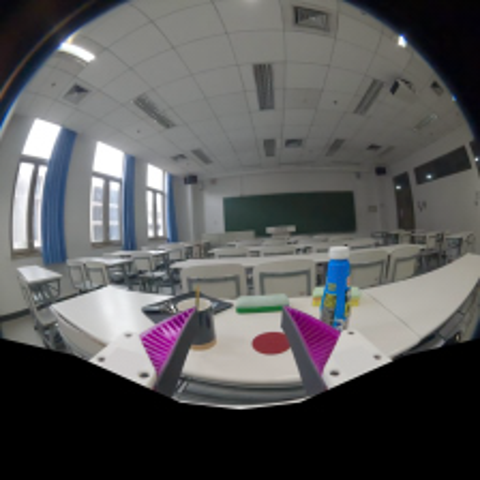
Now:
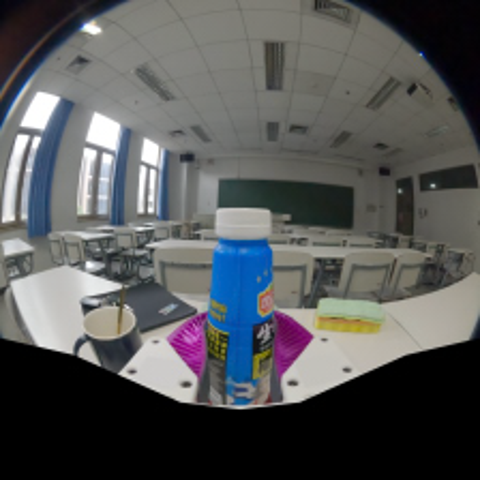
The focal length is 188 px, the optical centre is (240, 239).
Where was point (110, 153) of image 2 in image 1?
[116, 180]
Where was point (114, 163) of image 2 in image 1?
[122, 190]
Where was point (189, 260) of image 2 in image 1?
[212, 275]
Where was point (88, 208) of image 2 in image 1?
[101, 235]
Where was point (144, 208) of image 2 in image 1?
[154, 232]
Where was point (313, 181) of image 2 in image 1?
[314, 190]
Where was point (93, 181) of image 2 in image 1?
[103, 208]
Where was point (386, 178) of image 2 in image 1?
[383, 177]
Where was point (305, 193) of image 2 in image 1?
[307, 203]
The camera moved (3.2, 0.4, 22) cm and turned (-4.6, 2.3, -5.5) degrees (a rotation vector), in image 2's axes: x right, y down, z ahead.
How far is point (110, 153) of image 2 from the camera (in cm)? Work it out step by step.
In image 1: (116, 180)
Lens distortion: too large to triangulate
Estimated depth ≈ 299.7 cm
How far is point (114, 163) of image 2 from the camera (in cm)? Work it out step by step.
In image 1: (122, 190)
Lens distortion: too large to triangulate
Estimated depth ≈ 315.9 cm
